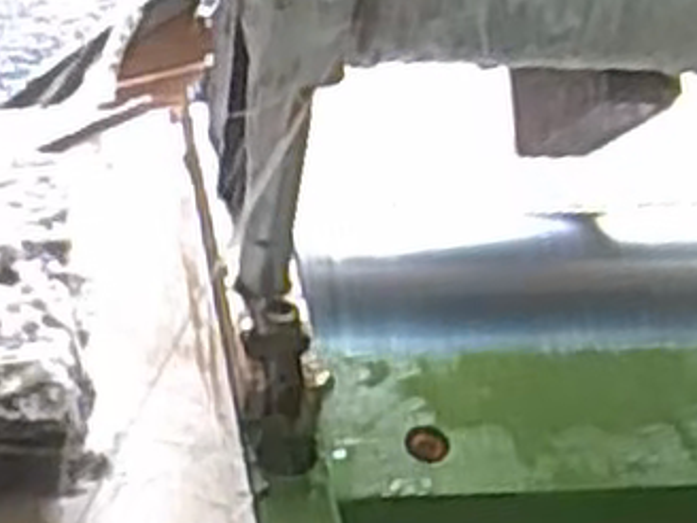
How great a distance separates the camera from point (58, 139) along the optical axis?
1.555 ft

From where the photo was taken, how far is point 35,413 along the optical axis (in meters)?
0.34

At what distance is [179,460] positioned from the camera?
0.37 m

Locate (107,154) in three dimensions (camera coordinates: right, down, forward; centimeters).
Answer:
(-7.5, -3.3, 47.4)

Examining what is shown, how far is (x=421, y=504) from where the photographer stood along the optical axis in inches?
15.52

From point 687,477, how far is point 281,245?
0.408 ft

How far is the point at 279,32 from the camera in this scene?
344 millimetres

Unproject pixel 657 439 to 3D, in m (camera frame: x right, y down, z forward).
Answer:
(0.083, 0.048, 0.416)

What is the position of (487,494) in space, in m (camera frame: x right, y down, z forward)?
(0.036, 0.060, 0.398)

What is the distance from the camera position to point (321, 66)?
0.35 meters

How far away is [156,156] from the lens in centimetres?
47.7

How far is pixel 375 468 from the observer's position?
0.40 m

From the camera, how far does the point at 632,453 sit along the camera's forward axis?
1.352 ft
